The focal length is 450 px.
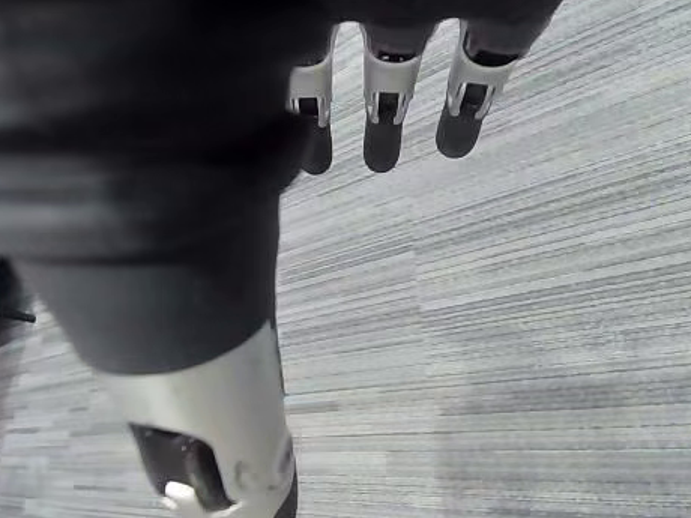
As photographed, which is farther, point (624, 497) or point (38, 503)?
point (38, 503)

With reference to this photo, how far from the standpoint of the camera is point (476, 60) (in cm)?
12.5

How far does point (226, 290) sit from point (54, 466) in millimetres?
1498

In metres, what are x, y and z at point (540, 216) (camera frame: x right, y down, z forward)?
(0.263, -0.057, 0.628)

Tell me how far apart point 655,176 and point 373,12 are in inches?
24.66

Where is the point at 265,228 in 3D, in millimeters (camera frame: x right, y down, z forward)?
(-12, -4, 65)

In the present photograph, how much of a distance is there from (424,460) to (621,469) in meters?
0.232

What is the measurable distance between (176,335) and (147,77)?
0.105 feet

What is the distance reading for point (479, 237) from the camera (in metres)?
0.669

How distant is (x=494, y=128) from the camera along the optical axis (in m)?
0.709

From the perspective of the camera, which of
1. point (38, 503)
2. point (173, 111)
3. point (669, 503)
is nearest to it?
point (173, 111)

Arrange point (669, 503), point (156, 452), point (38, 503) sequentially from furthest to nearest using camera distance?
point (38, 503), point (669, 503), point (156, 452)

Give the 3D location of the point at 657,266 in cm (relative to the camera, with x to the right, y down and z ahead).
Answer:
(36.0, 0.9, 54.0)

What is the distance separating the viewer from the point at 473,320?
640mm

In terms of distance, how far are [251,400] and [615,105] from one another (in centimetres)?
69.3

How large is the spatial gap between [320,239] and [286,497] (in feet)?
2.559

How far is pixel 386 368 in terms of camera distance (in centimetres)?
69.5

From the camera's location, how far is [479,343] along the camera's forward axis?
2.051 feet

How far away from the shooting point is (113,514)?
98.8 cm

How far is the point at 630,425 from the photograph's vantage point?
0.513 meters

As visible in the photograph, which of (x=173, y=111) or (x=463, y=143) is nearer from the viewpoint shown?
(x=173, y=111)

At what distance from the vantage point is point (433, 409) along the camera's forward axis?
25.02 inches

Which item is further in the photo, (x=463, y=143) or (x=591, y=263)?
(x=591, y=263)
